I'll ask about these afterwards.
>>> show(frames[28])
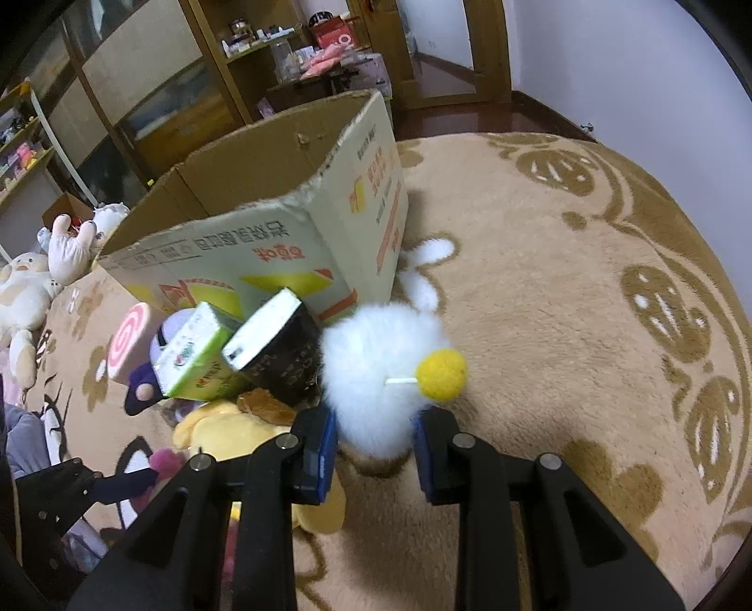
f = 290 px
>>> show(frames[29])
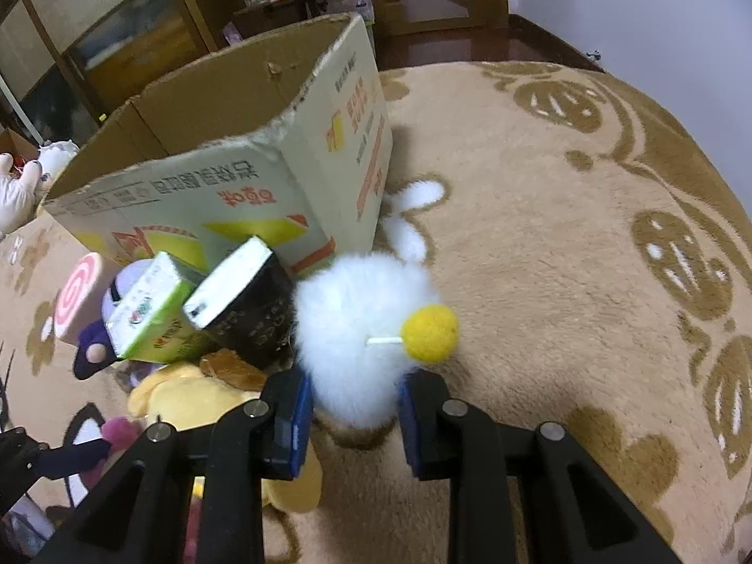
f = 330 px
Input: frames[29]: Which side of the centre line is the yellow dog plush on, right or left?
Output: Left.
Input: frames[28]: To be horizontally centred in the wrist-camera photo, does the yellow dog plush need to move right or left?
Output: Right.
